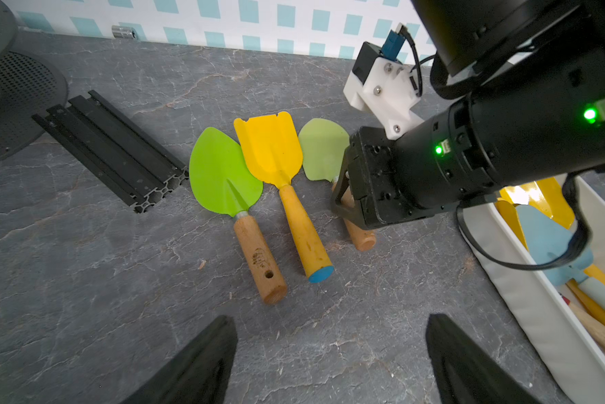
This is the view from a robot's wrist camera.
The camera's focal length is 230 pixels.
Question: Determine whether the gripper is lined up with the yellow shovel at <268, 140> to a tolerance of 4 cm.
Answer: No

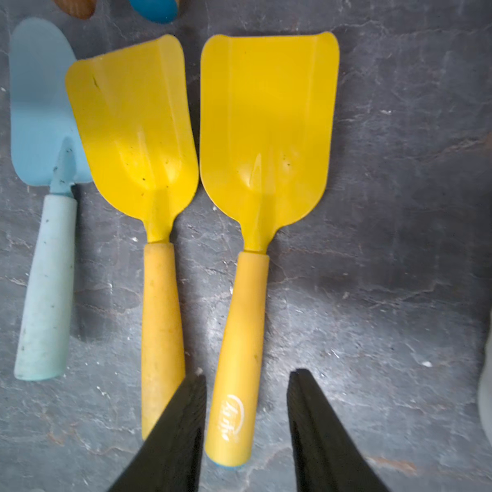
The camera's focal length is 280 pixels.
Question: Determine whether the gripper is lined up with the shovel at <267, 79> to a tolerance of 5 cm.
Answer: No

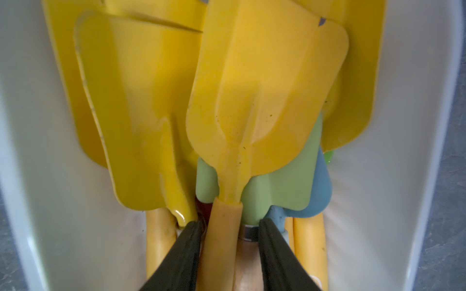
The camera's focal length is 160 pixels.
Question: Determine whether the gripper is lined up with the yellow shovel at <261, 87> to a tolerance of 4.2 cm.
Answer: No

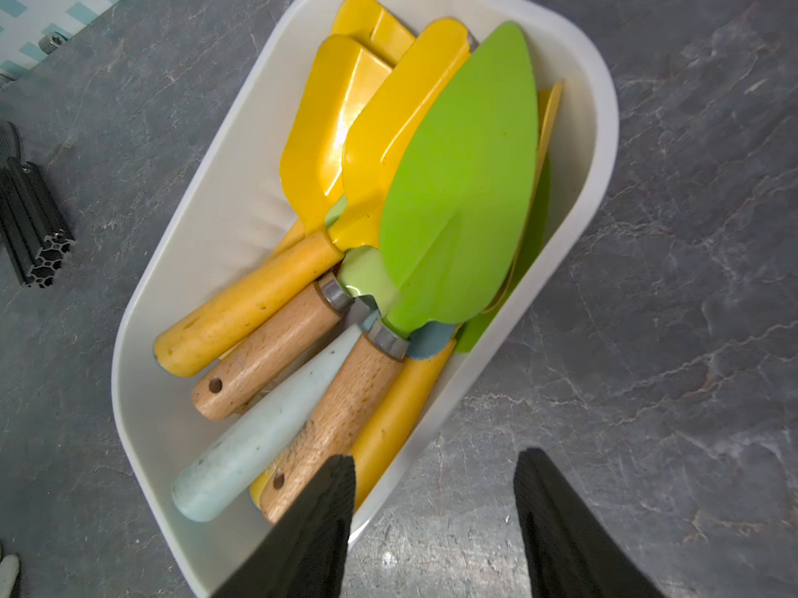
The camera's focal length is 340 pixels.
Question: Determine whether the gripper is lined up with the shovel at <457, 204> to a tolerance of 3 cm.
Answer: No

